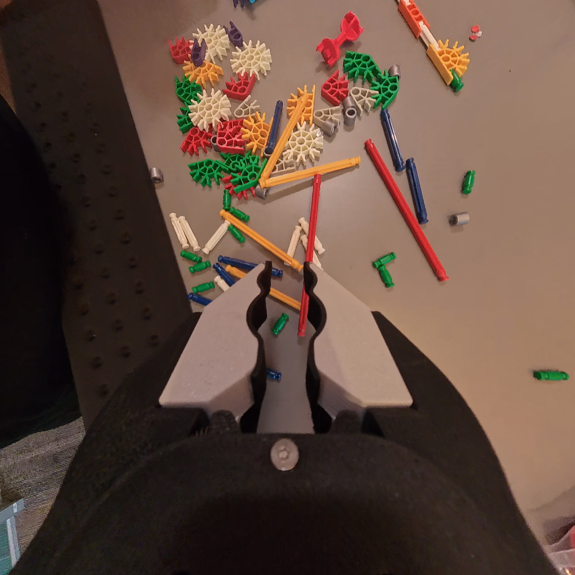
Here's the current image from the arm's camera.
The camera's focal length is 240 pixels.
The range from the camera to the spot at [359, 137] is 20.9 centimeters.
Relative to the camera, the spot at [506, 569] sits at a depth of 3.7 centimeters.
From the viewpoint of this photo, the spot at [76, 131] is 21.1 centimeters away.
The depth offset of the spot at [237, 216] relative to the spot at [506, 573] is 16.9 centimeters.
The distance from the camera to the spot at [147, 329] comes out to 18.3 centimeters.
In this image, the depth of the spot at [91, 415] is roughly 17.7 centimeters.
The direct distance between the spot at [76, 131] and the spot at [147, 329] works out to 18.8 centimeters.
